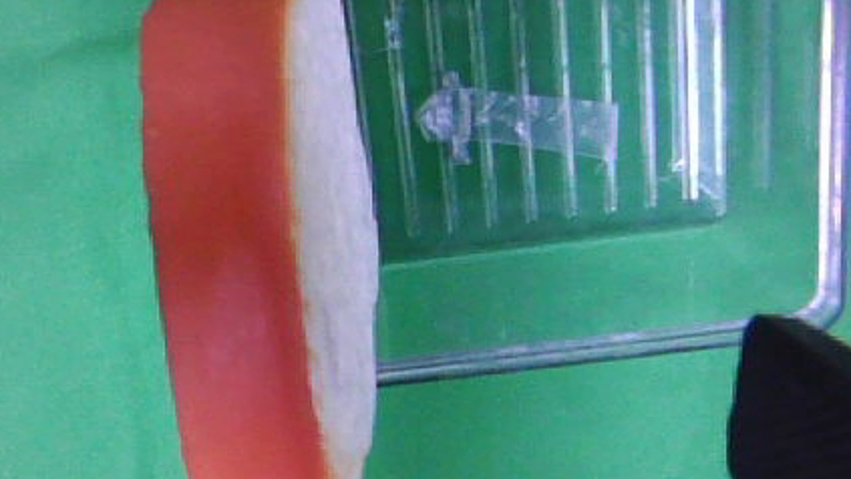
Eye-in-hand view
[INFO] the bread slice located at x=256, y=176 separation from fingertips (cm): 3
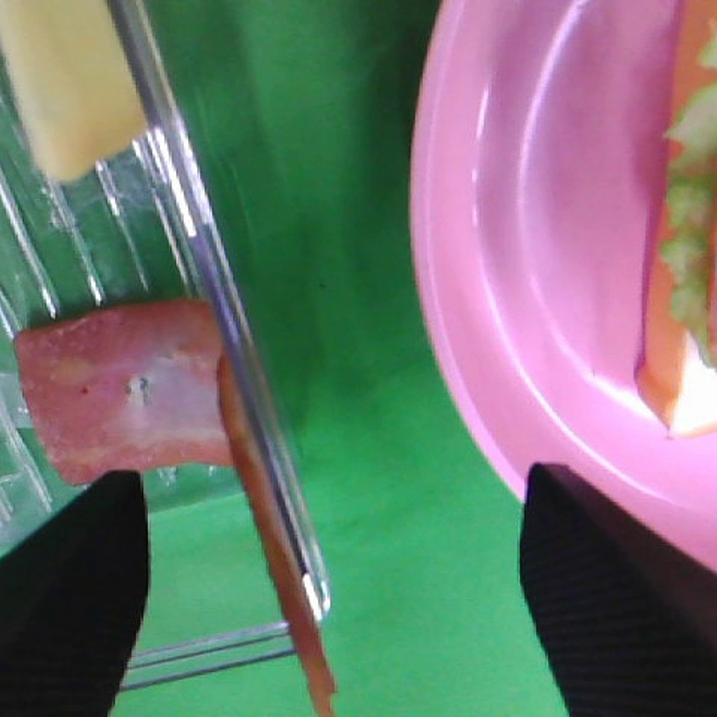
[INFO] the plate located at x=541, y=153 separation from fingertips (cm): 9
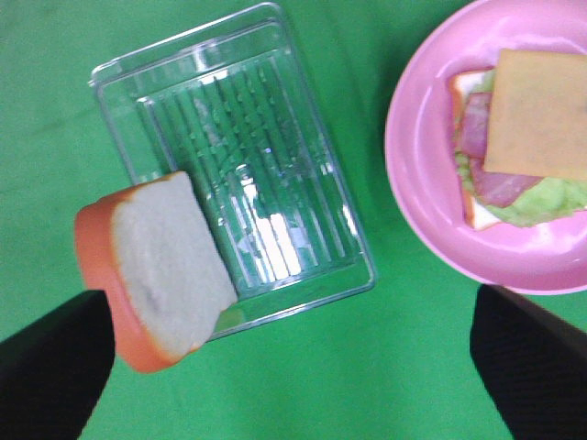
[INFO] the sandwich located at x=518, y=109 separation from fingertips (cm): 25
